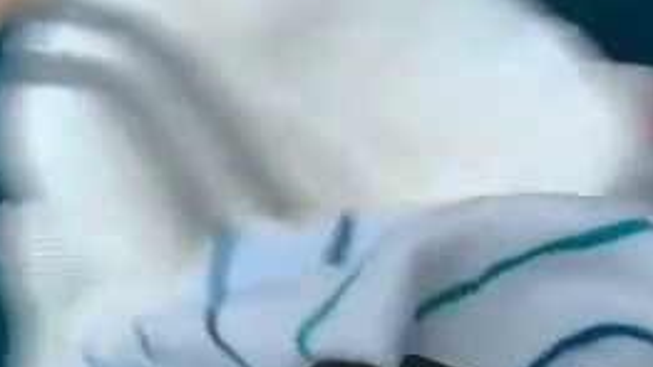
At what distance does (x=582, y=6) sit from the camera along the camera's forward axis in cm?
26.5

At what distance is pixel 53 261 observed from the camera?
0.230 metres

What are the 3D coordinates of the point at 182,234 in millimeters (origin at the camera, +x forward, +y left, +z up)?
(218, 39, -14)

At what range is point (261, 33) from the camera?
21.7cm

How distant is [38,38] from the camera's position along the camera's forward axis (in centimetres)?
22.2

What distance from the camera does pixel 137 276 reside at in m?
0.219

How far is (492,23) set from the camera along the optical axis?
0.207m

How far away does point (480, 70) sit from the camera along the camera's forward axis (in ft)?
0.672

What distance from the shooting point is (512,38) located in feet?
0.675

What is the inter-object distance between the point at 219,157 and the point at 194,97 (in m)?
0.017

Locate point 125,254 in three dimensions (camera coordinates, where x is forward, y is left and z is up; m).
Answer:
(0.221, 0.056, -0.020)

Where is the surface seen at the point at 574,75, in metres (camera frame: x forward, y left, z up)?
(0.203, -0.061, 0.026)

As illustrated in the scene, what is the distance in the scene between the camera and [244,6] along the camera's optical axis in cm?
21.7
